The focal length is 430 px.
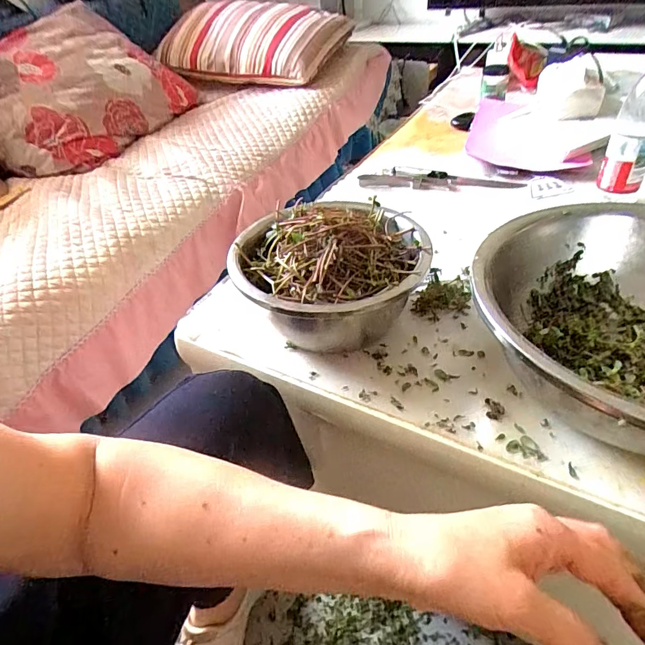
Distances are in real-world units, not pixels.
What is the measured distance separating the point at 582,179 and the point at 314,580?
83.2 centimetres

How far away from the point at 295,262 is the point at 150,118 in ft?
4.032

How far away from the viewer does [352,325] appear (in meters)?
0.500

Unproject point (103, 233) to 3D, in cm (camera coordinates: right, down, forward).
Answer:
(-45.6, -18.6, 89.8)

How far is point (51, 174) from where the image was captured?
118.2 centimetres

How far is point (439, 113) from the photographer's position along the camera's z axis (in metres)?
1.158

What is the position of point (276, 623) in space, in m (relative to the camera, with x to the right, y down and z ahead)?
(-0.074, 0.486, 0.701)

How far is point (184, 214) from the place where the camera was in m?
0.996

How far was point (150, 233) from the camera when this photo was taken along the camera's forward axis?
92.7 cm

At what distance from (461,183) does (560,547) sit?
76.1 cm

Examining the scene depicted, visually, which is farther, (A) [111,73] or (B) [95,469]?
(A) [111,73]

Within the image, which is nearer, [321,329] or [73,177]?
[321,329]

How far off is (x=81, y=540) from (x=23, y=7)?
69.05 inches

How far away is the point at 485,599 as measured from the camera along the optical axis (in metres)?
0.217

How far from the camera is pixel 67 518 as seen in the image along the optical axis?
25.8 cm

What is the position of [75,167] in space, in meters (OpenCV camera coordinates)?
(-0.673, -0.423, 1.177)

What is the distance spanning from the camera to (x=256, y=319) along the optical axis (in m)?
0.581

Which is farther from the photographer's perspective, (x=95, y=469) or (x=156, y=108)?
(x=156, y=108)

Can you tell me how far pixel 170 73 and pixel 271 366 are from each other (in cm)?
137.4

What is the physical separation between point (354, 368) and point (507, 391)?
16.9cm

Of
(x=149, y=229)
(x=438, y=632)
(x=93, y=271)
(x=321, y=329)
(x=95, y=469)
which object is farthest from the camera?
(x=149, y=229)

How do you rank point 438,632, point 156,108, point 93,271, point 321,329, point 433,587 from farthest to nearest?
point 156,108 → point 93,271 → point 438,632 → point 321,329 → point 433,587

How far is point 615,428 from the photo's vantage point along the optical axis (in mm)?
377
